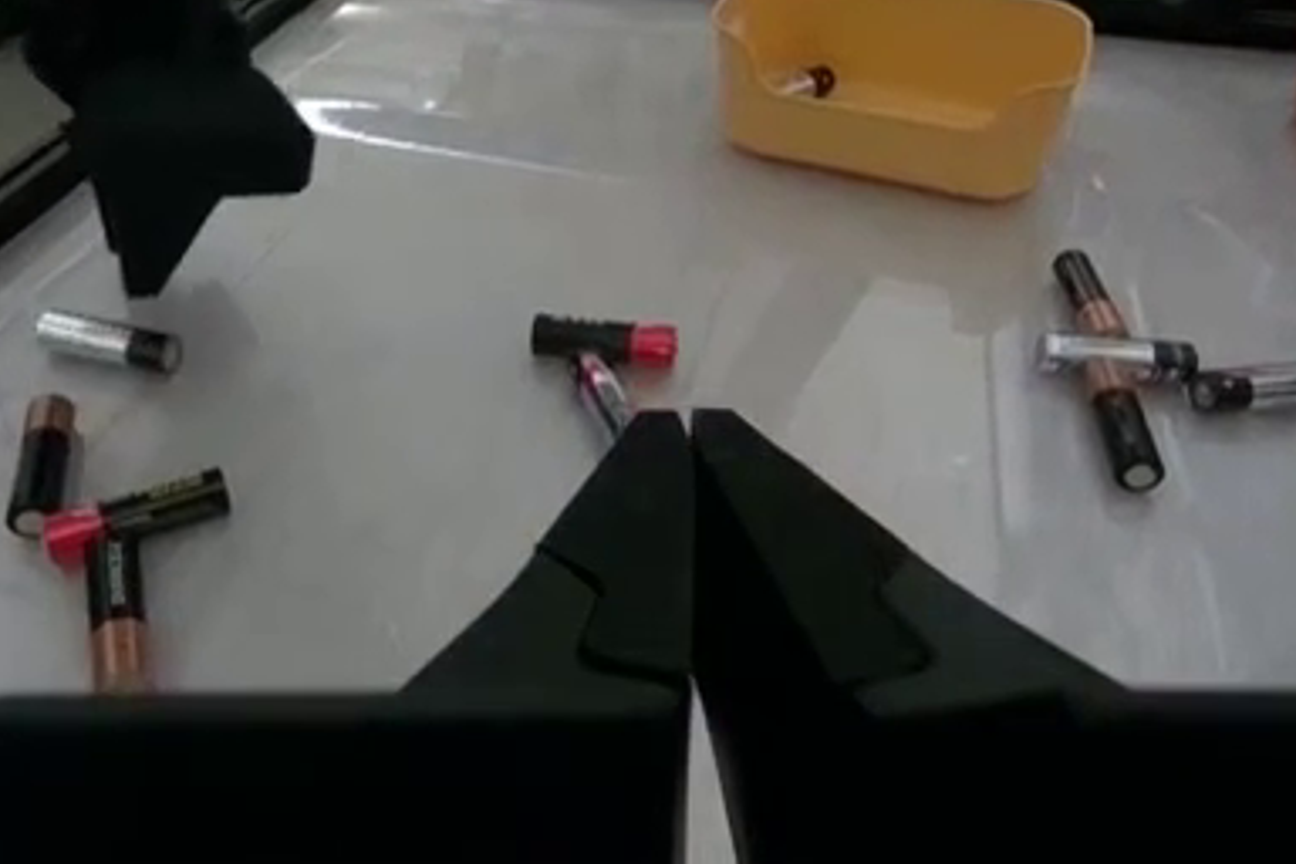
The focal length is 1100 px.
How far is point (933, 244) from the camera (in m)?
0.436
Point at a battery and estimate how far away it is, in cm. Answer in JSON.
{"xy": [109, 342], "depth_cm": 36.5}
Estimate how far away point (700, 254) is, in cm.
42.8
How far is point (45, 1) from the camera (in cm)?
32.3
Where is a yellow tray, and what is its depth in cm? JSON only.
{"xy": [956, 59], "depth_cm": 51.3}
